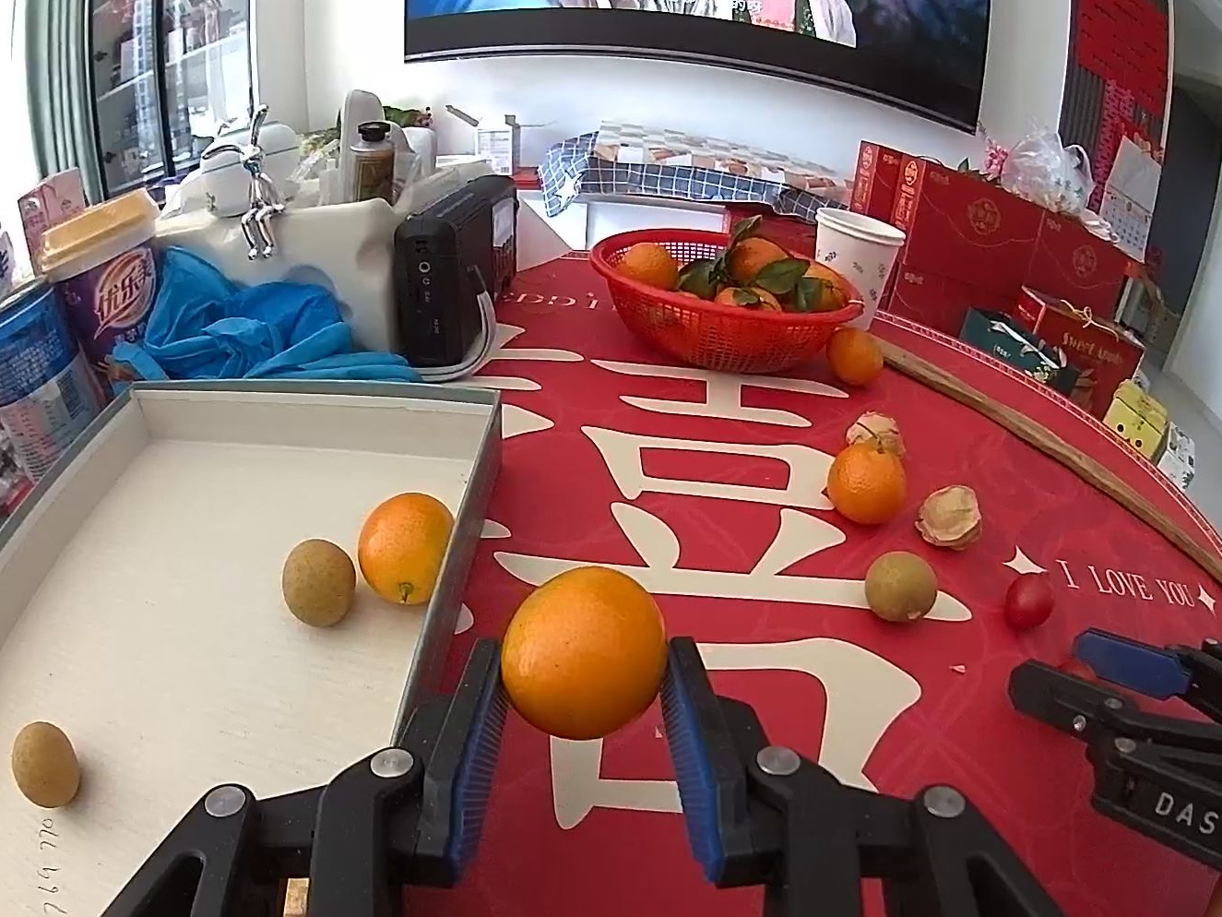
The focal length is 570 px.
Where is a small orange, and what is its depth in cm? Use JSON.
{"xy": [583, 659], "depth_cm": 10.2}
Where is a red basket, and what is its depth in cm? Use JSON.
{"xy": [705, 334], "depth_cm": 28.4}
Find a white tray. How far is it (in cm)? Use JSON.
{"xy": [122, 613], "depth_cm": 16.4}
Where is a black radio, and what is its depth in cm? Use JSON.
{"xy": [455, 251], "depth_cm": 26.0}
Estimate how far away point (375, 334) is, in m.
0.28
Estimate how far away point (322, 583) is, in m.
0.16
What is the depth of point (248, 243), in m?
0.24
